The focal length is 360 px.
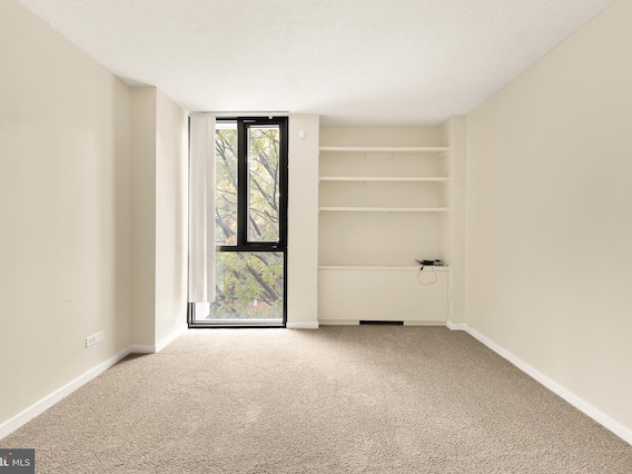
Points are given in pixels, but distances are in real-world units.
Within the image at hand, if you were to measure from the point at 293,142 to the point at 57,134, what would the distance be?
95.4 inches

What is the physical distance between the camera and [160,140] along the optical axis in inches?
144

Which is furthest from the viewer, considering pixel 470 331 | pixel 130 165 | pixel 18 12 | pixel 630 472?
pixel 470 331

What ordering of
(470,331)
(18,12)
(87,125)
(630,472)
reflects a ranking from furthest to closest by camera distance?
1. (470,331)
2. (87,125)
3. (18,12)
4. (630,472)

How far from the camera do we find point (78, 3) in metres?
2.21

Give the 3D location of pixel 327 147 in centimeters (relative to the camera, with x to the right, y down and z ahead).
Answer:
(15, -112, 455)

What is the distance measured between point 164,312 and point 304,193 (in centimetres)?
203

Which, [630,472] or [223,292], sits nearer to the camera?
[630,472]

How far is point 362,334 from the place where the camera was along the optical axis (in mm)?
4206

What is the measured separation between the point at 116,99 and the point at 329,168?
259 cm

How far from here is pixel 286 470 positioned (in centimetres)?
180

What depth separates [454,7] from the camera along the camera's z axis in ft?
7.33

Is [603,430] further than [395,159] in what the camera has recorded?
No

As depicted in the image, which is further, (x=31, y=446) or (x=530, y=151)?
(x=530, y=151)

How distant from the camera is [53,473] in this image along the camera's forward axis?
69.3 inches

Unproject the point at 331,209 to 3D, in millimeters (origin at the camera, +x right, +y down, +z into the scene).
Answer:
(187, -339, 4517)

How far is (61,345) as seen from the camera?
259 cm

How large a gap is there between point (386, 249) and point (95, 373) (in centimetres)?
350

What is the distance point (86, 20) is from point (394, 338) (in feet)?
12.6

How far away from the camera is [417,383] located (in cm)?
285

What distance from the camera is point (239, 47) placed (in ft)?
8.94

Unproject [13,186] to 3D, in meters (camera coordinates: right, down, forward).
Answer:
(-1.80, -0.30, 2.16)

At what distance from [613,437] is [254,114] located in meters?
4.25
